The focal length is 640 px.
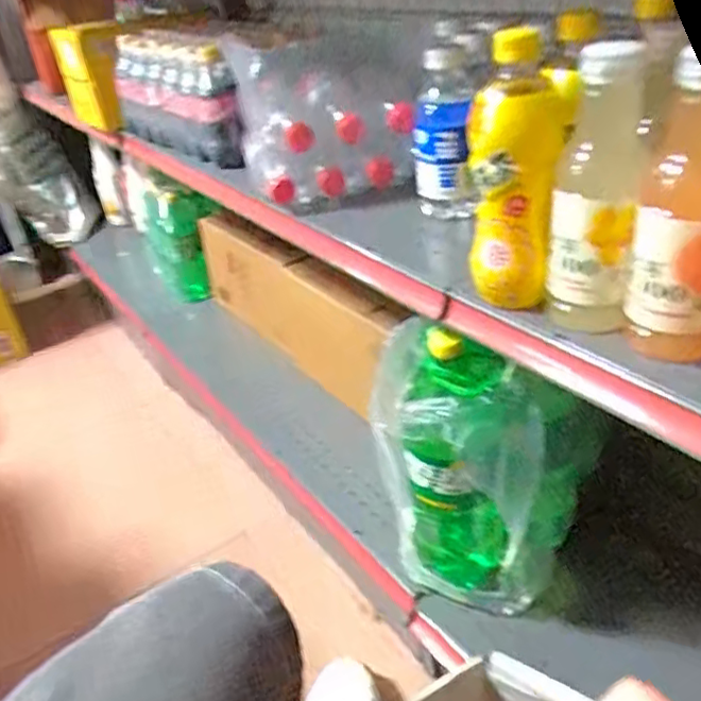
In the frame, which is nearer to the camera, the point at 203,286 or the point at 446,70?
the point at 446,70

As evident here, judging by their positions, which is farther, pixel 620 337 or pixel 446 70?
pixel 446 70

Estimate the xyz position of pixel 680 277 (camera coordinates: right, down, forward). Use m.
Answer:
(0.214, -0.047, 0.418)

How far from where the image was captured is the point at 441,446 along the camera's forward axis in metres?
0.60

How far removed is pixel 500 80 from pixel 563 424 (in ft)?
1.27

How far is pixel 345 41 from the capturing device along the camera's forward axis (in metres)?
0.92

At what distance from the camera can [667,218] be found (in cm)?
41.3

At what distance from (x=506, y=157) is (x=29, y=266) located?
6.071ft

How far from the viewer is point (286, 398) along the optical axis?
1496 millimetres

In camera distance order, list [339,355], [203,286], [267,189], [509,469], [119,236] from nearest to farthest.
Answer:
1. [509,469]
2. [267,189]
3. [339,355]
4. [203,286]
5. [119,236]

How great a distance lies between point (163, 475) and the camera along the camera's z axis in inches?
54.36

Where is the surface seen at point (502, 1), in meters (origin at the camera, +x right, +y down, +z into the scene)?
(0.193, -0.441, 0.815)

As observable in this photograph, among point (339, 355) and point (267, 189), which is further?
point (339, 355)

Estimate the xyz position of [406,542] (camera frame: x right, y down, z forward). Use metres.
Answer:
(0.068, 0.234, 0.786)

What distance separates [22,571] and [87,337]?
57.8 cm

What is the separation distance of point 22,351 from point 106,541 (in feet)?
1.95

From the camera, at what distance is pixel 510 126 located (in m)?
0.45

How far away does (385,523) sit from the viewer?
0.89m

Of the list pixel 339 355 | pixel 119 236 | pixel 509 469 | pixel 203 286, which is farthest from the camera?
pixel 119 236

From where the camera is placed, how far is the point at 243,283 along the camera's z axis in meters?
1.34

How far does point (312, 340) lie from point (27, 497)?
0.66 meters

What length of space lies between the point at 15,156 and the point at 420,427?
179.1cm

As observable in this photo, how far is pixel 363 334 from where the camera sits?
47.99 inches
